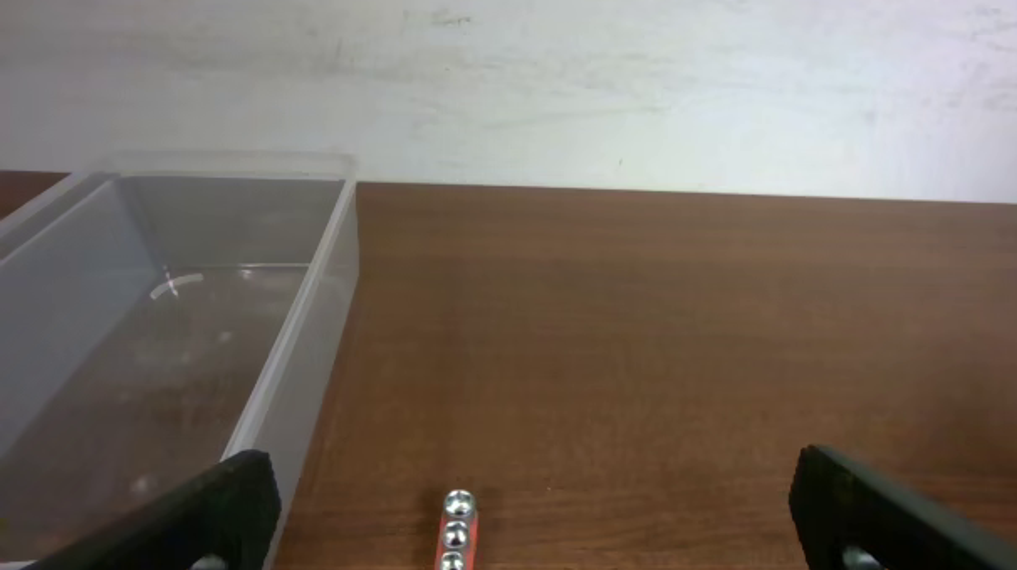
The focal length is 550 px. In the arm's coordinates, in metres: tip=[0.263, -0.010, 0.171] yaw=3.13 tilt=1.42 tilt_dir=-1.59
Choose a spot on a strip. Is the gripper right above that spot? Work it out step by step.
Strip: at (453, 535)
Going straight down, the gripper lands: below the image
Error right in the image ≈ -0.031 m
Error up in the image ≈ 0.088 m
Image right, in the arm's axes = (cos(yaw), sin(yaw)) = (cos(3.13), sin(3.13)) = (-1.000, 0.012)
Image up, in the arm's axes = (-sin(yaw), cos(yaw)) = (-0.012, -1.000)
Move = error right × image right + error up × image up = -0.031 × (-1.000, 0.012) + 0.088 × (-0.012, -1.000) = (0.030, -0.088) m
New position = tip + move = (0.263, -0.010) + (0.030, -0.088) = (0.293, -0.098) m
Distance to move = √(0.030² + (-0.088)²) = 0.093 m
Lined up (within 0.02 m)? 0.093 ≥ 0.02, so no
